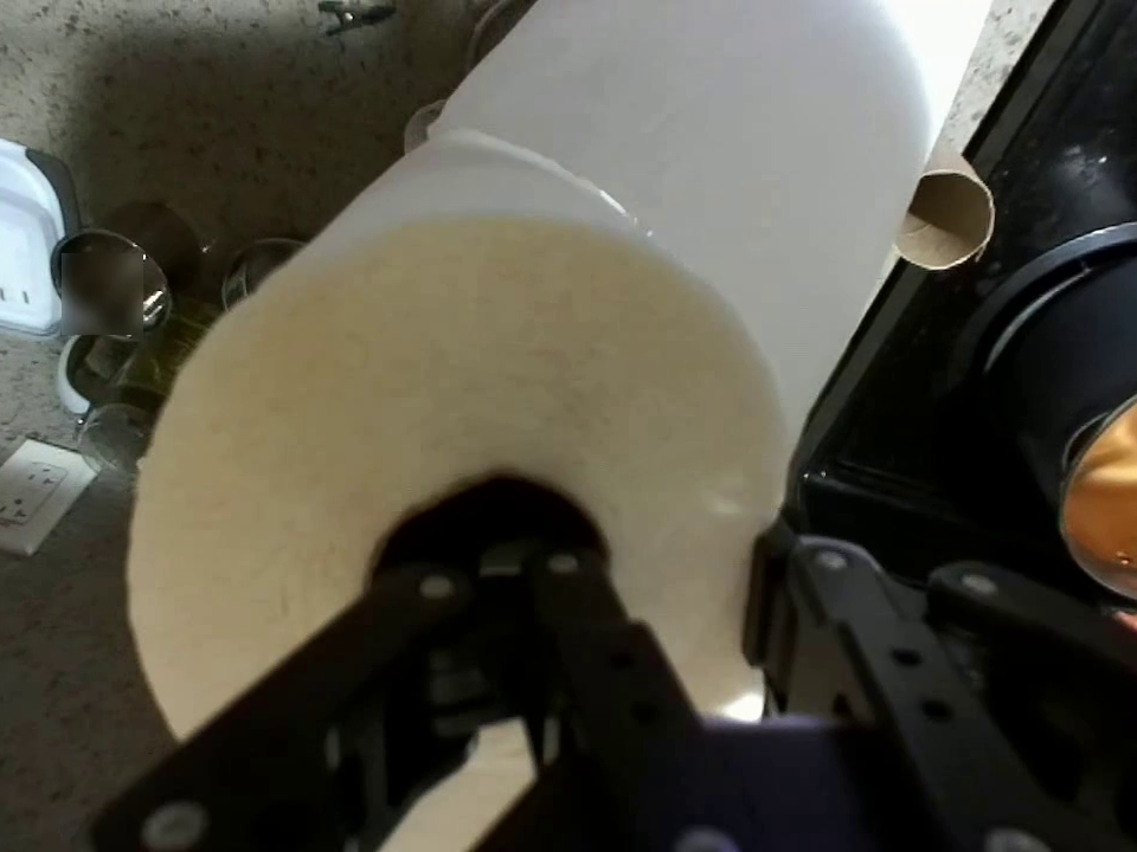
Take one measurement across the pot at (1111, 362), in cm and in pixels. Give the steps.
Physical span ≈ 22.3 cm
Edges: (1110, 268), (1110, 588)
Apparent span = 588 - 268 = 320 px
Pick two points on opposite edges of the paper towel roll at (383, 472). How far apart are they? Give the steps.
Physical span ≈ 9.9 cm
Edges: (140, 484), (786, 454)
Apparent span = √((786 - 140)² + (484 - 454)²) = 647 px
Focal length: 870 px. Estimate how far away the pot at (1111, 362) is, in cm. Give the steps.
Depth = focal length × physical span / apparent span = 870 × 22.3 / 320 = 60.6 cm
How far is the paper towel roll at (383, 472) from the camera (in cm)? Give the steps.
Depth = focal length × physical span / apparent span = 870 × 9.9 / 647 = 13.3 cm
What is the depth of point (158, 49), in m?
0.674
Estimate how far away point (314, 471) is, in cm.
13.1
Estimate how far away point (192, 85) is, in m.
0.688
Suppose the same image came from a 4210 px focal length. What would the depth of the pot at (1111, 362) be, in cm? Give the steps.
Depth = focal length × physical span / apparent span = 4210 × 22.3 / 320 = 293.4 cm
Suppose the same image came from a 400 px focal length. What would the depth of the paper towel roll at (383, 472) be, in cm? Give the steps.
Depth = focal length × physical span / apparent span = 400 × 9.9 / 647 = 6.1 cm
